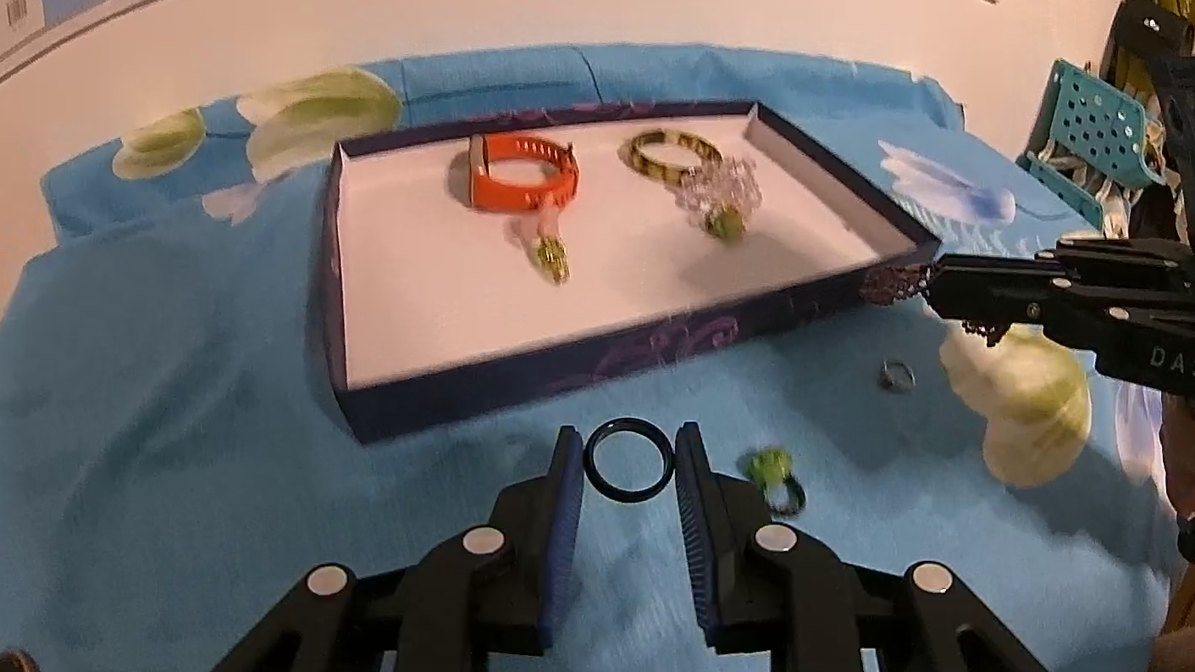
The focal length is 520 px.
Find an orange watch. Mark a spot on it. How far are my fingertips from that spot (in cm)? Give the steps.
Where the fingertips would meet: at (624, 444), depth ~ 13.1 cm
Orange watch: at (491, 196), depth ~ 25.5 cm
Forward = object depth - fingertip depth = 25.5 - 13.1 = 12.4 cm
Right of the fingertips ~ -6.8 cm
Down from the fingertips ~ -9.2 cm
Straight-line distance = sqrt(forward**2 + right**2 + down**2) = sqrt(12.4**2 + (-6.8)**2 + (-9.2)**2) = 16.9 cm
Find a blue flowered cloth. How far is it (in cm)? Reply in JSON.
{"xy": [190, 406], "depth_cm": 15.0}
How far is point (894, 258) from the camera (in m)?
0.23
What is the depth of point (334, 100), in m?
0.31
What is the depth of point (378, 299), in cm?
20.9
